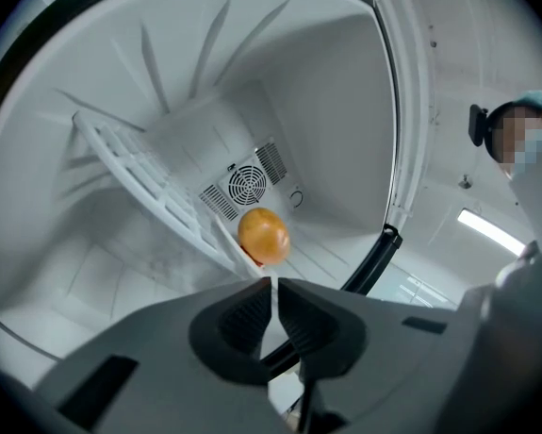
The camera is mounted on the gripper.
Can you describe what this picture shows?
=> A gripper with dark jaws points into a white, fridge-like compartment where a round orange object sits near a vented back wall, while a person is partly visible at the right edge.
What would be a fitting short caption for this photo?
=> Gripper reaching into a white compartment
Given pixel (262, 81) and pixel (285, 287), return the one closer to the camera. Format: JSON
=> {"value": "pixel (285, 287)"}
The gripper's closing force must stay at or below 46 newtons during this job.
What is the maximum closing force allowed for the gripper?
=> The closing force may be at most 46 newtons.
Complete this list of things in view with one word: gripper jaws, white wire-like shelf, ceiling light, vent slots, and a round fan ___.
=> Grille
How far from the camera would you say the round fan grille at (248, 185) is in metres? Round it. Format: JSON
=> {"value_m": 0.28}
